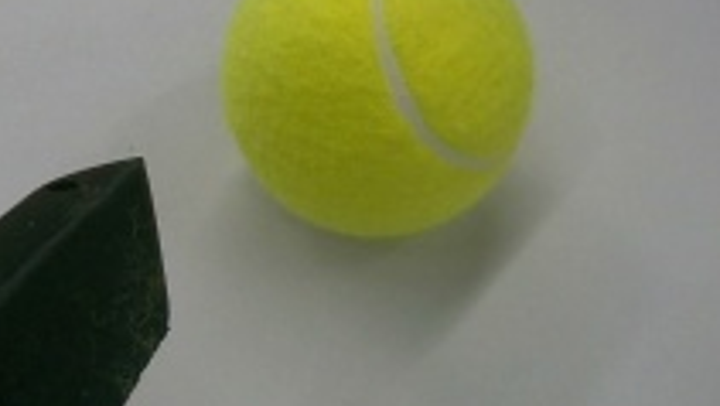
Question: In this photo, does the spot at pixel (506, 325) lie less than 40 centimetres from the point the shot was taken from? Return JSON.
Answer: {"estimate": true}

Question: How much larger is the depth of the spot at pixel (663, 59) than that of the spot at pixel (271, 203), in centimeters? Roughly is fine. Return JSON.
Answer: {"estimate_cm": 3}

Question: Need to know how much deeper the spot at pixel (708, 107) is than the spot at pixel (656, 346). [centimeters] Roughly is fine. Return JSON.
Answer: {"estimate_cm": 4}

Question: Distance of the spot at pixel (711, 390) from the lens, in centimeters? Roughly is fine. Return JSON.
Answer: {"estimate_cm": 15}

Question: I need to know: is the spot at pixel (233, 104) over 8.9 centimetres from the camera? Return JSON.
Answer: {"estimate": true}

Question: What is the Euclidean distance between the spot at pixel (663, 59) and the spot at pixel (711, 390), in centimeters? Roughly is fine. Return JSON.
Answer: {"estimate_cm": 10}

